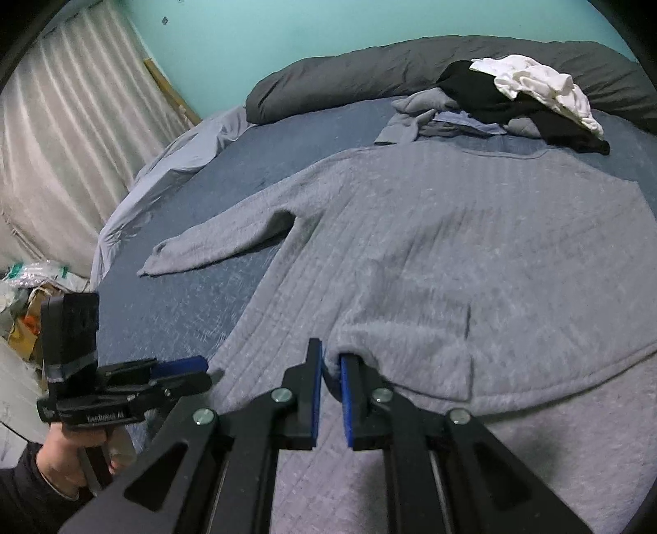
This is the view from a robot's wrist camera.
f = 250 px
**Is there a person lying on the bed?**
No, nobody is lying on the bed.

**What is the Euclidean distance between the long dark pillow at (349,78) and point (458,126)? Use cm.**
Roughly 50.9 cm.

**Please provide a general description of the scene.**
A grey long-sleeved garment is spread across a bed with blue-grey bedding, and a small heap of black, white and grey clothing lies beyond it. Black gripper jaws with blue tips reach in from the bottom edge, while a hand at the left holds another black gripping device. A pale curtain and a light turquoise wall are visible in the background.

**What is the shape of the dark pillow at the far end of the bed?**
Long and rounded, like a bolster.

